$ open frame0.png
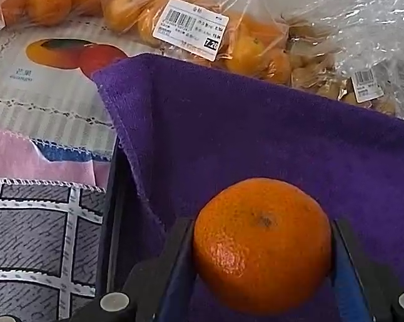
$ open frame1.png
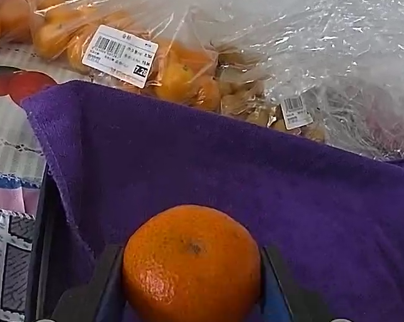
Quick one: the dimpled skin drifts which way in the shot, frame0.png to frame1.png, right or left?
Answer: left
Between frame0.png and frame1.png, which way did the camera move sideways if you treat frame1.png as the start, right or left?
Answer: left
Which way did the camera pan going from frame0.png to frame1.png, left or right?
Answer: right
